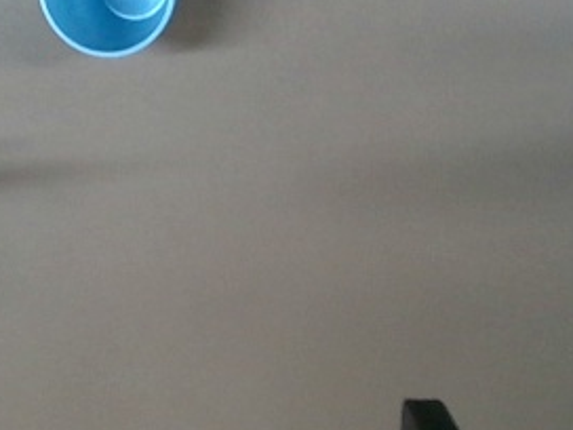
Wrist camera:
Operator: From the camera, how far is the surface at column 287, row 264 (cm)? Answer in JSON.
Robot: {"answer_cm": 60.5}
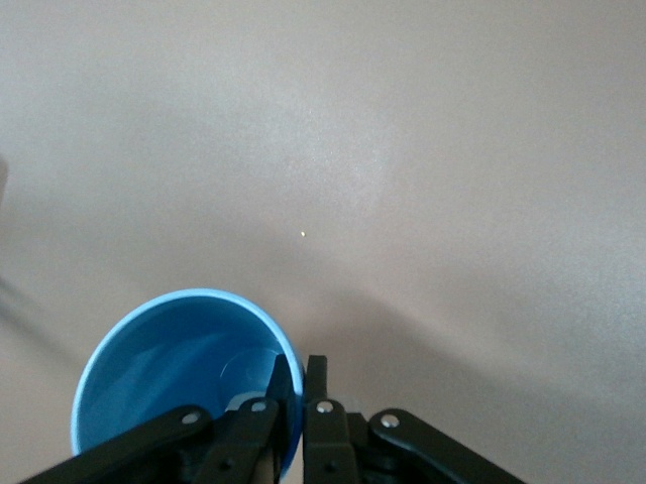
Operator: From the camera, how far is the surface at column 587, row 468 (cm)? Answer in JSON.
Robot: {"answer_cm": 22.7}
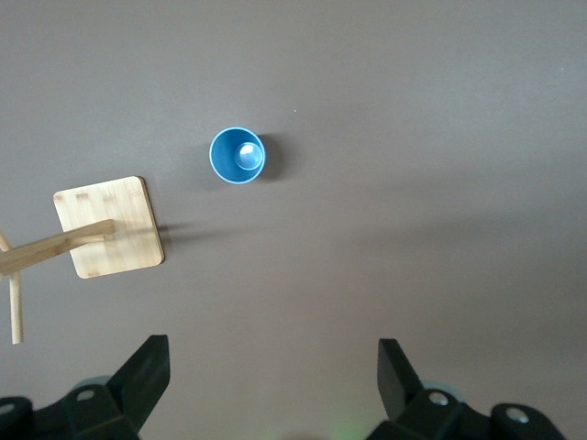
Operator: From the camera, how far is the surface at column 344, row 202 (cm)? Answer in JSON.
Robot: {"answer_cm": 61.4}
